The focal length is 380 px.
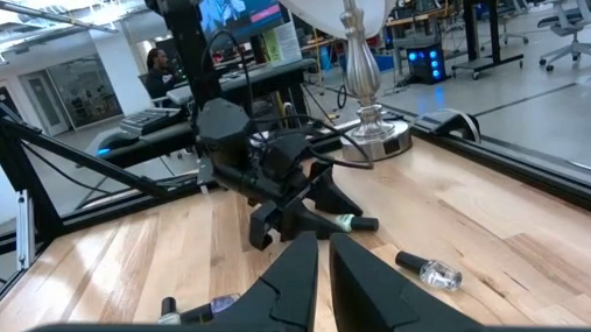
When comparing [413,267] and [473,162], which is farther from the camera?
[473,162]

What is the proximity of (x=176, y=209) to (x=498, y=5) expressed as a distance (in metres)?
5.814

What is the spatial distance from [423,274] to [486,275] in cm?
5.5

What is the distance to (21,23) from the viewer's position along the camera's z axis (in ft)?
14.141

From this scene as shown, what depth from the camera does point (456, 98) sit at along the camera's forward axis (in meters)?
4.257

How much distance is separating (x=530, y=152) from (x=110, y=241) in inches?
110.60

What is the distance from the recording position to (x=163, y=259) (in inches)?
20.50

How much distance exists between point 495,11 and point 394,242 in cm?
530.4

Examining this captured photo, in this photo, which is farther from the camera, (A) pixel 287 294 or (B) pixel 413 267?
(B) pixel 413 267

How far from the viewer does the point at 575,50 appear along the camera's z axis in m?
4.385

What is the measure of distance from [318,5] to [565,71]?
4.586m

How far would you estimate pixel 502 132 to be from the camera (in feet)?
10.094

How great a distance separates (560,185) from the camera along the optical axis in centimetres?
42.4

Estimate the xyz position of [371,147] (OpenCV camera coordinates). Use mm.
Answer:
(132, -32, 666)

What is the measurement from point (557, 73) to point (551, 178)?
460.9cm

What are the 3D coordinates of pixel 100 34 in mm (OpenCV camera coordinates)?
(-2427, -1637, 4665)

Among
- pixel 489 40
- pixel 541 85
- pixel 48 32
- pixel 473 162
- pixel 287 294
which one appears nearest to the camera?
pixel 287 294

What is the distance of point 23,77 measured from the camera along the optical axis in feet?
14.576

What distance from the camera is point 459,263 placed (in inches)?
14.29

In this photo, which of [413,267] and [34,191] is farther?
[34,191]

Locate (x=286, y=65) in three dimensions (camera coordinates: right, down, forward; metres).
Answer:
(-0.031, -0.324, 1.236)

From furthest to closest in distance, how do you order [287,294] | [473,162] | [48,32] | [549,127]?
1. [48,32]
2. [549,127]
3. [473,162]
4. [287,294]

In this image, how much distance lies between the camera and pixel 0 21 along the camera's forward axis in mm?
4203
